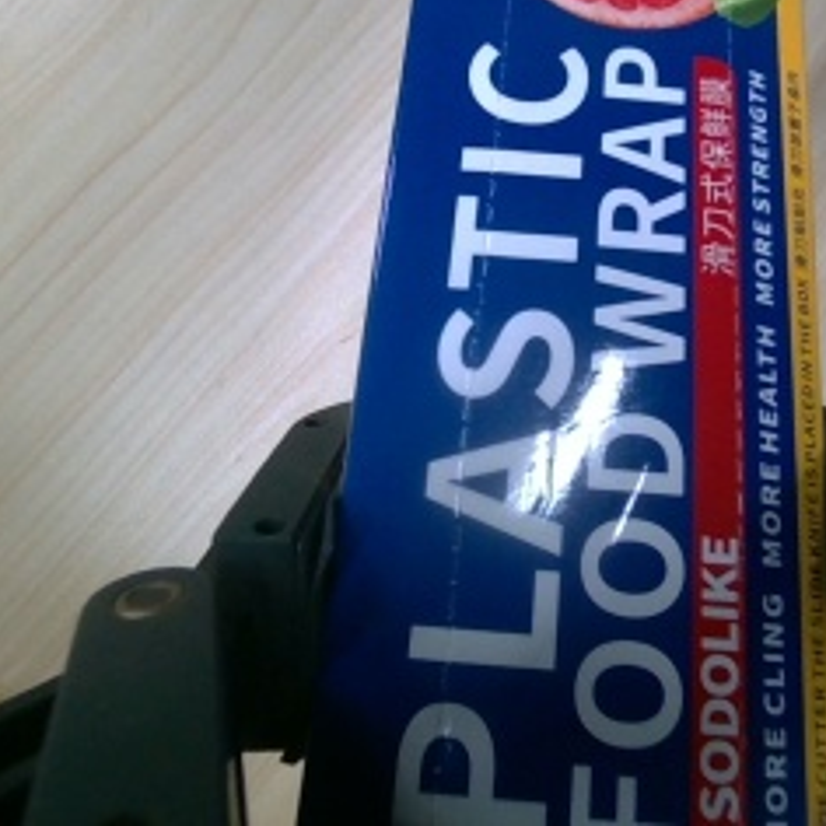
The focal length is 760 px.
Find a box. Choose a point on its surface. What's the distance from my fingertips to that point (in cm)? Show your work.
Where the fingertips would meet: at (558, 456), depth ≈ 11.4 cm
Box: at (579, 677), depth ≈ 7.9 cm
Ahead = object depth - fingertip depth = 7.9 - 11.4 = -3.5 cm
Right of the fingertips ≈ -0.1 cm
Down from the fingertips ≈ 2.1 cm
Distance = sqrt(ahead^2 + right^2 + down^2) = sqrt((-3.5)^2 + (-0.1)^2 + 2.1^2) = 4.1 cm
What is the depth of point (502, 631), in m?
0.081
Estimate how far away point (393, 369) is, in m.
0.089
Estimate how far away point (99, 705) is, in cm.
5.6
